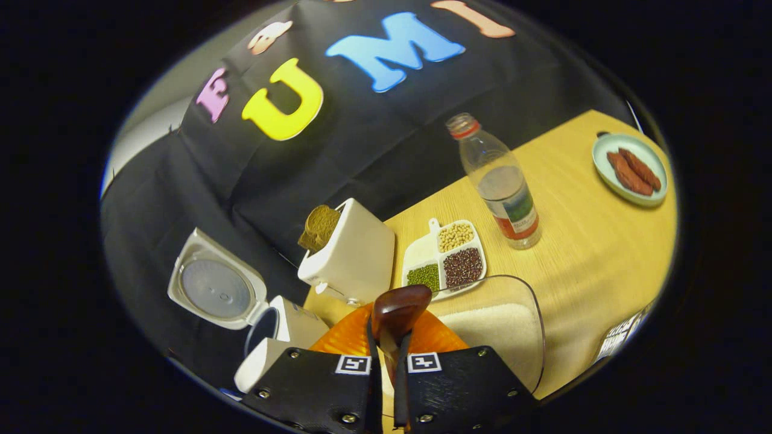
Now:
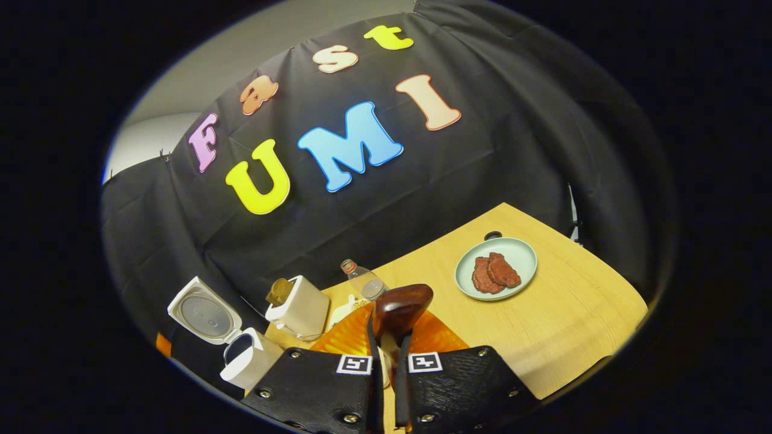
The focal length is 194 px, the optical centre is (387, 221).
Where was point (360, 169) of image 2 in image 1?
[416, 65]
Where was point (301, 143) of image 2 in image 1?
[332, 51]
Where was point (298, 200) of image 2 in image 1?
[335, 112]
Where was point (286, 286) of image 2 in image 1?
[329, 216]
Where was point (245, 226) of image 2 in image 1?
[270, 160]
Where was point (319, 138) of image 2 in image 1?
[354, 43]
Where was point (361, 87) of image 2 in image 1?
[391, 4]
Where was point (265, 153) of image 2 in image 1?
[287, 71]
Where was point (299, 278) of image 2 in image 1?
[348, 203]
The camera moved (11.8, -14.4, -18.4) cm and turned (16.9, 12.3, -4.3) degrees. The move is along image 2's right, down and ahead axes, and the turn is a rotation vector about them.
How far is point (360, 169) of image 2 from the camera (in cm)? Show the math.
In image 1: (416, 65)
Lens distortion: too large to triangulate
Estimated depth ~ 68.1 cm
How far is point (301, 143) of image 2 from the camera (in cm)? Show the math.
In image 1: (332, 51)
Lens distortion: too large to triangulate
Estimated depth ~ 65.6 cm
